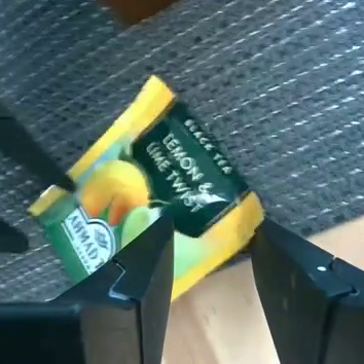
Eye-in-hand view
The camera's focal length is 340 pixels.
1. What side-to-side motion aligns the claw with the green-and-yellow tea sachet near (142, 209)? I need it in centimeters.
Left: 2.6 cm.
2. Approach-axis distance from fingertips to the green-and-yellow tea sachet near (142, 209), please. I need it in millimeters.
13 mm.
